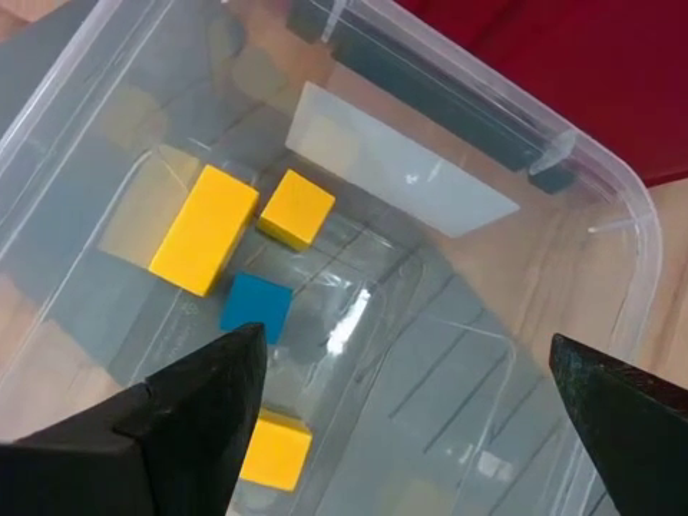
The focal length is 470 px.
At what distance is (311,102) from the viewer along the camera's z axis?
21.1 cm

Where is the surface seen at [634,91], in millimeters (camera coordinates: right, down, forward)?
(151, -87, 234)

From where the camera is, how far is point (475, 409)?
0.303 metres

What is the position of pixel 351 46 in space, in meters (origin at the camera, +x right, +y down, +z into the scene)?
(0.003, -0.076, 0.168)

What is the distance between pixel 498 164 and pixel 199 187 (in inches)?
5.67

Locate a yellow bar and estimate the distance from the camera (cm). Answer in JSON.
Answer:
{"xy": [205, 228], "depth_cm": 23.6}

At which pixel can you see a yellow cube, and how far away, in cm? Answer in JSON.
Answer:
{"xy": [294, 211], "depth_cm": 25.0}

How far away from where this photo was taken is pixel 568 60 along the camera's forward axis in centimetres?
23.6

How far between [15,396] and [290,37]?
22.1 cm

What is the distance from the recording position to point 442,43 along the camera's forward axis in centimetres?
15.5

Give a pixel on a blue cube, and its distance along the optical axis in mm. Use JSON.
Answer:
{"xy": [252, 304], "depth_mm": 256}

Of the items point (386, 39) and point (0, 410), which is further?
point (0, 410)

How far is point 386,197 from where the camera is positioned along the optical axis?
0.256 m

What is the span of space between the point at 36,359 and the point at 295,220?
0.496 feet

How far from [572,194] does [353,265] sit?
0.144 meters

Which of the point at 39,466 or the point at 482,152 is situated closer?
the point at 39,466

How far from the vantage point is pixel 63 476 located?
0.048m

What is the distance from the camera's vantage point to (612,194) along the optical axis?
0.540 feet

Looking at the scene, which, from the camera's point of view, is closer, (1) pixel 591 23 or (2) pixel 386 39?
(2) pixel 386 39

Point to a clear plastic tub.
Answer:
(588,215)

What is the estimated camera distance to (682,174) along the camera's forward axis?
275mm
